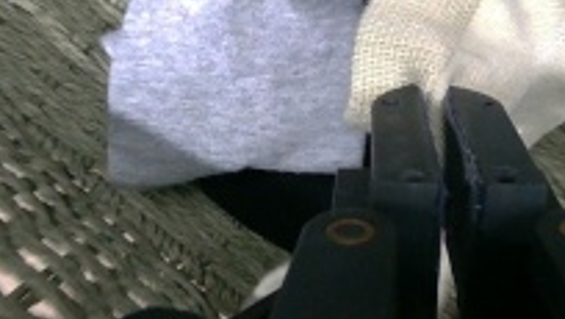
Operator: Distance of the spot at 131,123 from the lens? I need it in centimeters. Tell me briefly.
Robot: The spot at 131,123 sits about 17.8 centimetres away.
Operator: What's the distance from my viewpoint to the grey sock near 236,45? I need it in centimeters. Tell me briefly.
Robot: Estimated at 16.8 centimetres.
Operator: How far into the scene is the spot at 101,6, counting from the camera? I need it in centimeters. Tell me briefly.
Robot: Around 20.3 centimetres.
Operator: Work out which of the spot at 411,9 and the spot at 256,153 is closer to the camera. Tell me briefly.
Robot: Closer: the spot at 411,9
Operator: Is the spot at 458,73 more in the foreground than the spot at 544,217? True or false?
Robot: false
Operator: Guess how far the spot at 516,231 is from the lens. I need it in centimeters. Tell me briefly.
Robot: Looks like 7.3 centimetres.
